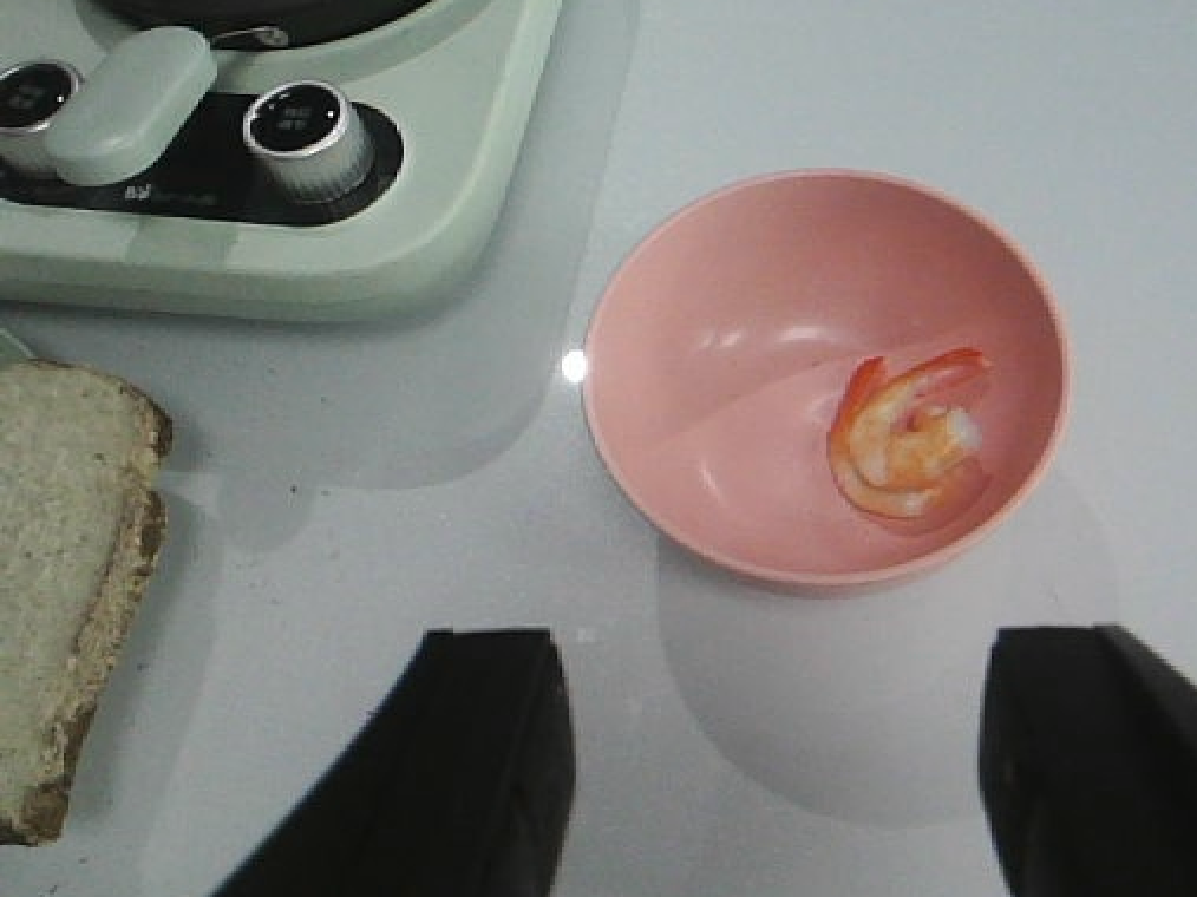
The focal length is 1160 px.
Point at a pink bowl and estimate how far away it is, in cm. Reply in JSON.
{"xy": [733, 331], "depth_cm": 37.2}
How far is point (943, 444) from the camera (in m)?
0.332
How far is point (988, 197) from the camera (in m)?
0.422
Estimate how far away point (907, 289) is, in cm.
36.6
